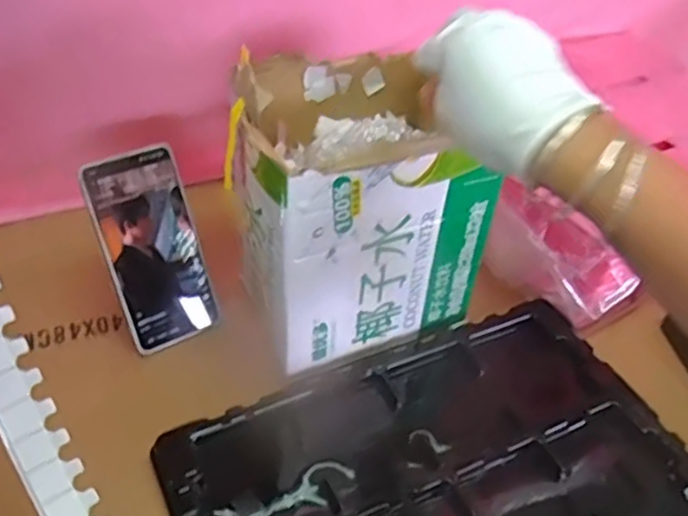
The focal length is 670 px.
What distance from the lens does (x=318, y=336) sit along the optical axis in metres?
0.535

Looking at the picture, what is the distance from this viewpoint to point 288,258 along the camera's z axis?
0.470m

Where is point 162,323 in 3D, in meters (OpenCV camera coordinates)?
(-0.154, 0.056, 0.572)

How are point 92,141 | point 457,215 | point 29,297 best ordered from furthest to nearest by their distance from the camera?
point 92,141
point 29,297
point 457,215

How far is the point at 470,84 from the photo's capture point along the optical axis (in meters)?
0.376

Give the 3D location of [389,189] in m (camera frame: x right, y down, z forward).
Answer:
(0.032, -0.048, 0.470)

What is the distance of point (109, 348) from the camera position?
0.574m

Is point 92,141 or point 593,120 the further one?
point 92,141

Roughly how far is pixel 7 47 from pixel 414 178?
474 mm

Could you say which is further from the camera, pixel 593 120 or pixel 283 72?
pixel 283 72

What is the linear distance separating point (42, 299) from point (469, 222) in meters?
0.374

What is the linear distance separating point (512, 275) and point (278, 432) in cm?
28.4

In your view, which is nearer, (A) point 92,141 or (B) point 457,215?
(B) point 457,215

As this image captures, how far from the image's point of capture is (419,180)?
47.5cm

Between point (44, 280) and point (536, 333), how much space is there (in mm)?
447

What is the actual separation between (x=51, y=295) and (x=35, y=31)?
0.295m

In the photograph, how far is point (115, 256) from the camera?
54.4cm

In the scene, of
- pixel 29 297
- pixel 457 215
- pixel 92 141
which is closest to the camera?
pixel 457 215

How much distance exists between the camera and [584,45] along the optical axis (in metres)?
0.781

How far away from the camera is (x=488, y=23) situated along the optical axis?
387 millimetres

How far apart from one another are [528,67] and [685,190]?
108mm

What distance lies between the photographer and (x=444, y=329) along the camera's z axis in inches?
23.92

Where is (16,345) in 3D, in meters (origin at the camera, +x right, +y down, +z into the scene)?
(-0.184, 0.049, 0.378)
